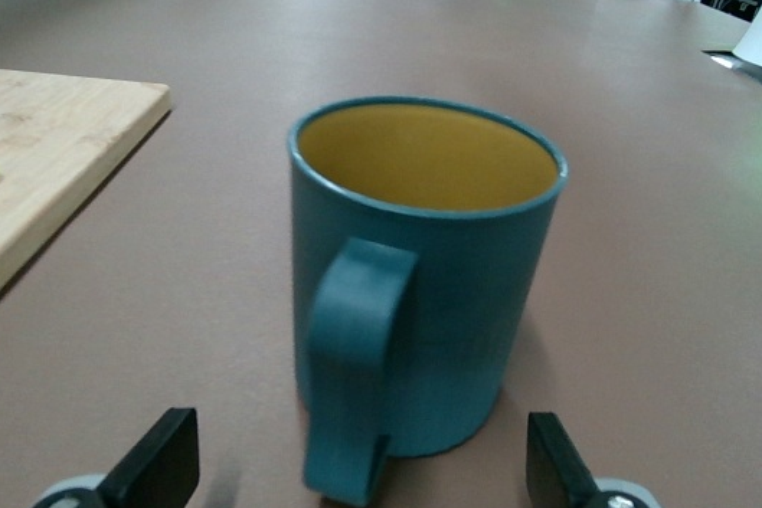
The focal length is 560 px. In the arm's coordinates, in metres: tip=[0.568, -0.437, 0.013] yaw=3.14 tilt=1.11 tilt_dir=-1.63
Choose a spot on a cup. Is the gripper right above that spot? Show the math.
Cup: at (378, 304)
Going straight down, the gripper lands at: (365, 421)
Error right in the image ~ 0.000 m
Error up in the image ~ -0.014 m, after correcting for the viewing angle (in raw pixels, the point is above the landing spot)
Image right, in the arm's axes = (cos(yaw), sin(yaw)) = (cos(3.14), sin(3.14)) = (-1.000, 0.002)
Image up, in the arm's axes = (-sin(yaw), cos(yaw)) = (-0.002, -1.000)
Move = error right * image right + error up * image up = 0.000 * (-1.000, 0.002) + (-0.014) * (-0.002, -1.000) = (0.000, 0.014) m
New position = tip + move = (0.568, -0.437) + (0.000, 0.014) = (0.568, -0.423) m
Distance to move = sqrt(0.000**2 + 0.014**2) = 0.014 m
Lined up (within 0.02 m)? 0.014 < 0.02, so yes
